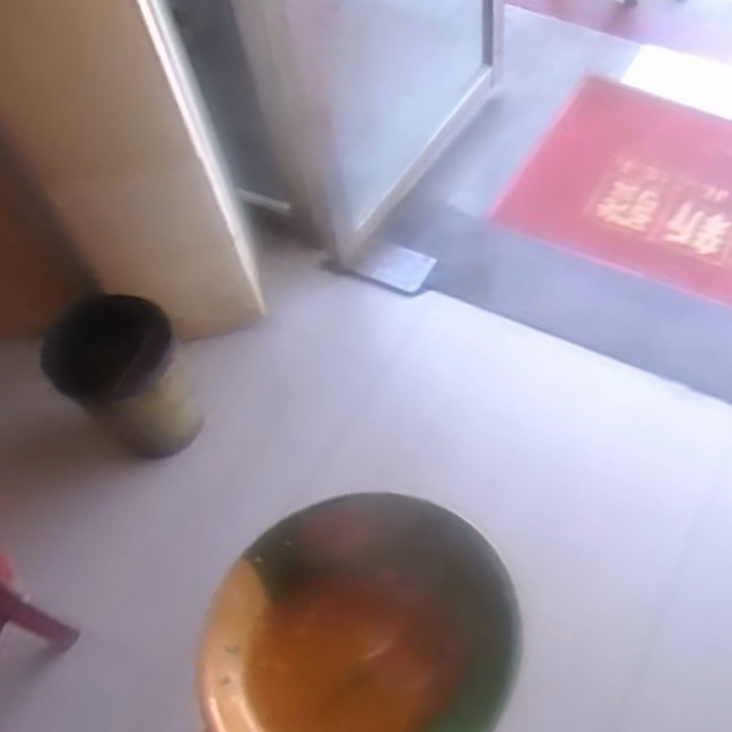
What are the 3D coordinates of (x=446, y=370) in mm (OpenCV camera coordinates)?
(201, 15, 1862)

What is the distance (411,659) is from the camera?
0.50 metres

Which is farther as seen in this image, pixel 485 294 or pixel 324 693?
pixel 485 294

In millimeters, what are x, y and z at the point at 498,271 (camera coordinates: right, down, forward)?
(361, -247, 2062)

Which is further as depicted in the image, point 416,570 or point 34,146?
point 34,146

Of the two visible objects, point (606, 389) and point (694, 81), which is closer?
point (606, 389)

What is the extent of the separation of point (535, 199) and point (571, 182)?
12.8 centimetres

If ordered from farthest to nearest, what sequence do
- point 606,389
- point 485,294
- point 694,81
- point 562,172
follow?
point 694,81 > point 562,172 > point 485,294 > point 606,389

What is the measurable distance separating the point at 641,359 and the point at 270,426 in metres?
0.95

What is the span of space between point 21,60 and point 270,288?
0.72m

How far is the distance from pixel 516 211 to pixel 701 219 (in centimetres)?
52.3

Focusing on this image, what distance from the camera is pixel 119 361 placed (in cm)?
168.9

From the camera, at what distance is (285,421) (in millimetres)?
1793

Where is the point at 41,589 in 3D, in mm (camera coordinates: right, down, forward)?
(-654, 468, 1678)

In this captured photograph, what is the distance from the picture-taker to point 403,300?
6.792 feet

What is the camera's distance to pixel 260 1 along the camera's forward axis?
1.67m

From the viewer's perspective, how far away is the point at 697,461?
1714 mm

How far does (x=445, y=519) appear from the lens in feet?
1.71

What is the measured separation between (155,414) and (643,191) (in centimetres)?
144.8

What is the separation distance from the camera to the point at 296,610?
1.697 feet

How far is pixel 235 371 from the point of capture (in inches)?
69.87

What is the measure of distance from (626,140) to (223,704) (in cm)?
222.1

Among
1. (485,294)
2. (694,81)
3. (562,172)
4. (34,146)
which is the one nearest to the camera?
(34,146)
